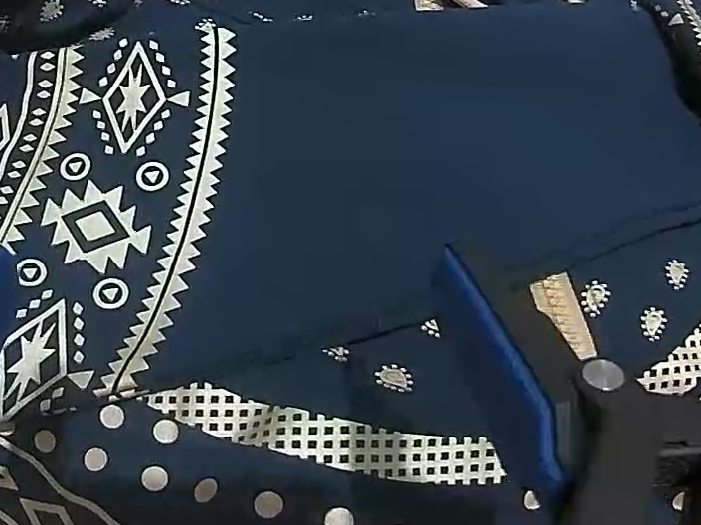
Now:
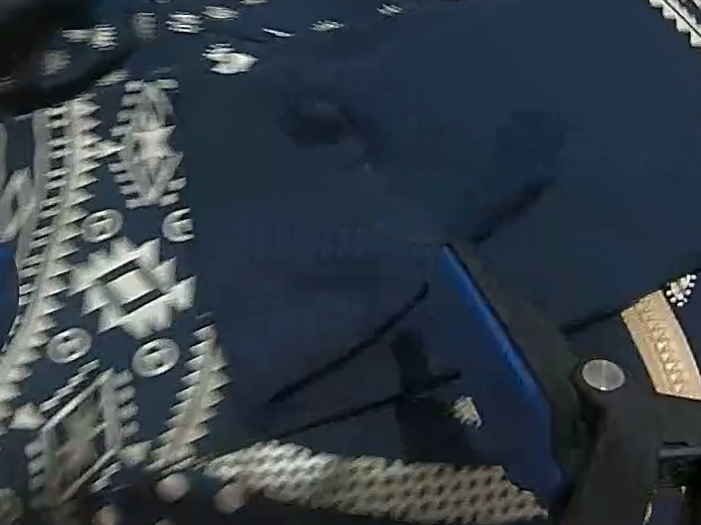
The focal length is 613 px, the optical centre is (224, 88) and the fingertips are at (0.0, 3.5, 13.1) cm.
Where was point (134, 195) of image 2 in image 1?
[111, 143]
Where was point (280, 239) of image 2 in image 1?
[243, 202]
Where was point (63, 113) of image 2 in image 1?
[52, 58]
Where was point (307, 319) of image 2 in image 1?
[267, 280]
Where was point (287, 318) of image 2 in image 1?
[249, 277]
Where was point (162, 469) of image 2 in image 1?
[103, 397]
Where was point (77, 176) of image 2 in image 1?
[57, 118]
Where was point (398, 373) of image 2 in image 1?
[333, 334]
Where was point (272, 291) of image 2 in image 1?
[229, 248]
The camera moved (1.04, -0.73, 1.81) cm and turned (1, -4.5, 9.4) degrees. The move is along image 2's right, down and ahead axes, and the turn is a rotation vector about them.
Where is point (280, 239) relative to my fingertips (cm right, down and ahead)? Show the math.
Same point in image 1: (243, 202)
Lens distortion: small
With the camera's turn undone = (243, 202) rotated by (-1, 4.5, -9.4) degrees = (311, 205)
Parallax in y = 205 - 239 = -34 px
Pixels from centre = 205 - 88 = 117 px
Depth = (focal length × move down - pixels from centre × move ahead) / parallax = (613 × (-0.73) - 117 × 1.81) / (-34) = (-447.49 - 211.77) / (-34) = -659.26 / (-34) = 19.4 cm
Right of the camera = (x - centre x) × depth / focal length = (280 - 224) × 19.4 / 613 = 1.8 cm
Down from the camera = (y - centre y) × depth / focal length = (239 - 88) × 19.4 / 613 = 4.8 cm
Offset = (right, down, depth) - fingertips = (1.8, 4.8, 19.4) - (0.0, 3.5, 13.1) = (1.8, 1.3, 6.3) cm
Between the fingers? no
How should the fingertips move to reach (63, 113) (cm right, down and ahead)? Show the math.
Same point in image 1: (52, 58)
Lens distortion: small
With the camera's turn undone = (52, 58) rotated by (-1, 4.5, -9.4) degrees = (101, 93)
Parallax in x = 101 - 63 = 38 px
Pixels from centre = 101 - 224 = -123 px
Depth = (focal length × move right - pixels from centre × move ahead) / parallax = (613 × 1.04 - (-123) × 1.81) / 38 = (637.52 - (-222.63)) / 38 = 860.15 / 38 = 22.6 cm
Right of the camera ≈ -6.1 cm
Down from the camera ≈ 1.0 cm
Offset = (right, down, depth) - fingertips = (-6.1, 1.0, 22.6) - (0.0, 3.5, 13.1) = (-6.1, -2.5, 9.5) cm
Between the fingers? no
